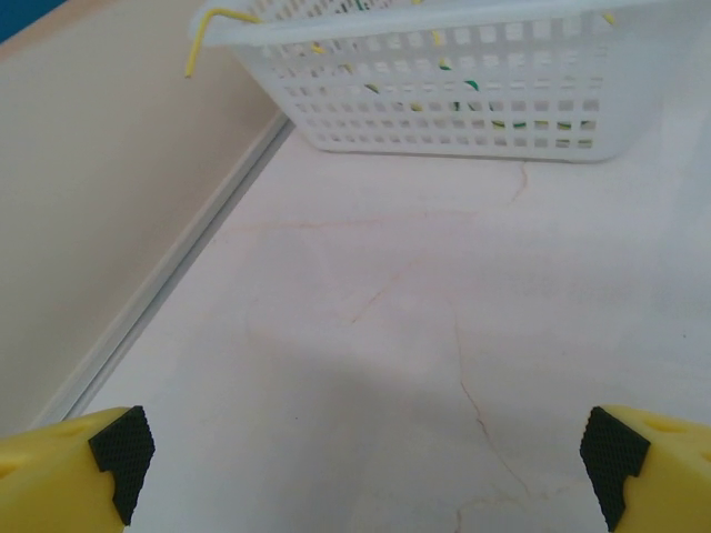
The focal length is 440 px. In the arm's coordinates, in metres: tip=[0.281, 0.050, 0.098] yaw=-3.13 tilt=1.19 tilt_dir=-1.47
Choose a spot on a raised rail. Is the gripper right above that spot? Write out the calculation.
Raised rail: at (168, 289)
Where the gripper would land: (416, 516)
Error right in the image ≈ -0.141 m
Error up in the image ≈ 0.132 m
Image right, in the arm's axes = (cos(yaw), sin(yaw)) = (cos(-3.13), sin(-3.13)) = (-1.000, -0.012)
Image up, in the arm's axes = (-sin(yaw), cos(yaw)) = (0.012, -1.000)
Move = error right × image right + error up × image up = -0.141 × (-1.000, -0.012) + 0.132 × (0.012, -1.000) = (0.143, -0.130) m
Target = tip + move = (0.281, 0.050) + (0.143, -0.130) = (0.424, -0.080) m
Distance to move = √(0.143² + (-0.130)²) = 0.193 m
Lined up (within 0.02 m)? 0.193 ≥ 0.02, so no
